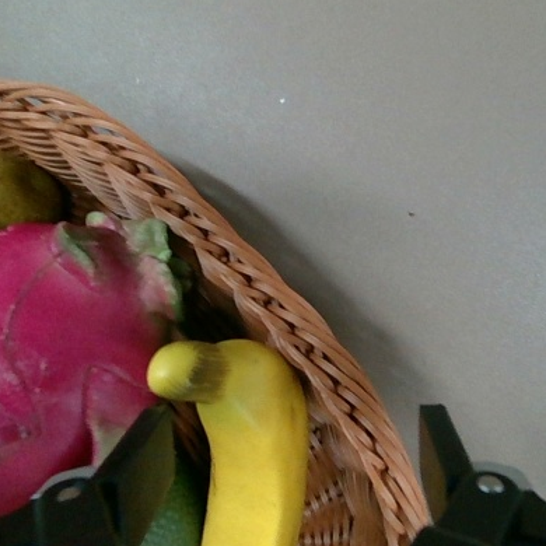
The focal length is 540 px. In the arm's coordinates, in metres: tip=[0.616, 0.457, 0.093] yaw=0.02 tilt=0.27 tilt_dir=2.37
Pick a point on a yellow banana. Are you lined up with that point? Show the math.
Yellow banana: at (245, 389)
Going straight down, the gripper lands at: (318, 402)
Gap right in the picture ≈ -0.022 m
Gap up in the picture ≈ 0.007 m
Picture right, in the arm's axes = (cos(yaw), sin(yaw)) = (cos(0.02), sin(0.02)) = (1.000, 0.020)
Picture up, in the arm's axes = (-sin(yaw), cos(yaw)) = (-0.020, 1.000)
Move = gap right × picture right + gap up × picture up = -0.022 × (1.000, 0.020) + 0.007 × (-0.020, 1.000) = (-0.022, 0.007) m
Goal = tip + move = (0.616, 0.457) + (-0.022, 0.007) = (0.594, 0.464) m
Distance to move = √((-0.022)² + 0.007²) = 0.023 m
Lined up (within 0.02 m)? 0.023 ≥ 0.02, so no
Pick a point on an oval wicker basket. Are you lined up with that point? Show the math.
Oval wicker basket: at (366, 508)
Going straight down, the gripper lands at: (318, 402)
Gap right in the picture ≈ 0.015 m
Gap up in the picture ≈ -0.041 m
Picture right, in the arm's axes = (cos(yaw), sin(yaw)) = (cos(0.02), sin(0.02)) = (1.000, 0.020)
Picture up, in the arm's axes = (-sin(yaw), cos(yaw)) = (-0.020, 1.000)
Move = gap right × picture right + gap up × picture up = 0.015 × (1.000, 0.020) + (-0.041) × (-0.020, 1.000) = (0.016, -0.041) m
Goal = tip + move = (0.616, 0.457) + (0.016, -0.041) = (0.632, 0.416) m
Distance to move = √(0.016² + (-0.041)²) = 0.044 m
Lined up (within 0.02 m)? 0.044 ≥ 0.02, so no
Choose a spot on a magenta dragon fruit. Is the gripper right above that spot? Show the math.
Magenta dragon fruit: at (21, 345)
Going straight down, the gripper lands at: (318, 402)
Gap right in the picture ≈ -0.088 m
Gap up in the picture ≈ 0.026 m
Picture right, in the arm's axes = (cos(yaw), sin(yaw)) = (cos(0.02), sin(0.02)) = (1.000, 0.020)
Picture up, in the arm's axes = (-sin(yaw), cos(yaw)) = (-0.020, 1.000)
Move = gap right × picture right + gap up × picture up = -0.088 × (1.000, 0.020) + 0.026 × (-0.020, 1.000) = (-0.089, 0.024) m
Goal = tip + move = (0.616, 0.457) + (-0.089, 0.024) = (0.527, 0.481) m
Distance to move = √((-0.089)² + 0.024²) = 0.092 m
Lined up (within 0.02 m)? 0.092 ≥ 0.02, so no
